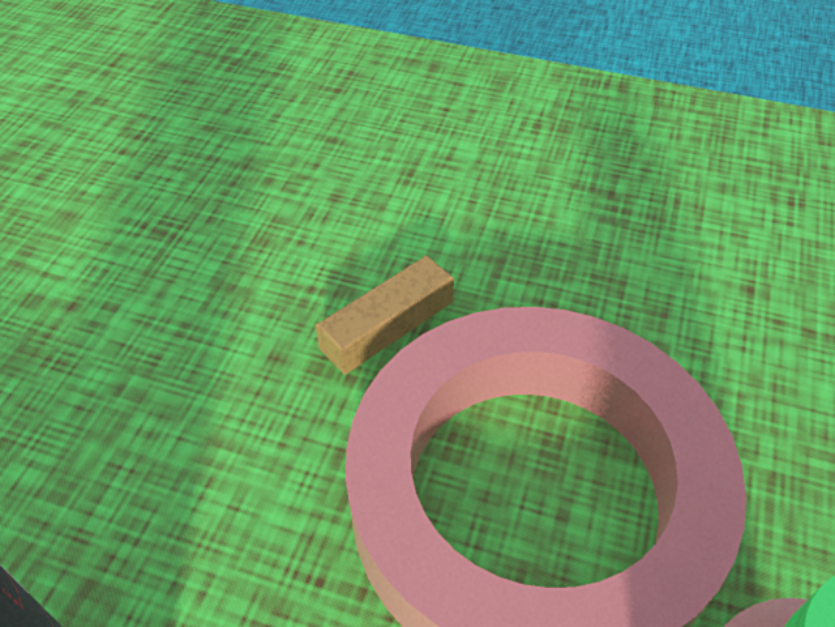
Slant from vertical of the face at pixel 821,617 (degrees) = 90°
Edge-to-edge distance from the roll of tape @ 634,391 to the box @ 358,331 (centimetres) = 1.8 centimetres
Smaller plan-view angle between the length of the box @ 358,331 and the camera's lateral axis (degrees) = 41°
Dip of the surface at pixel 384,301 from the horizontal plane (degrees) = 0°
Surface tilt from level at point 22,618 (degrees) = 90°
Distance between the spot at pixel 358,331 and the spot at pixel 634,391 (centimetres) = 9.2 centimetres
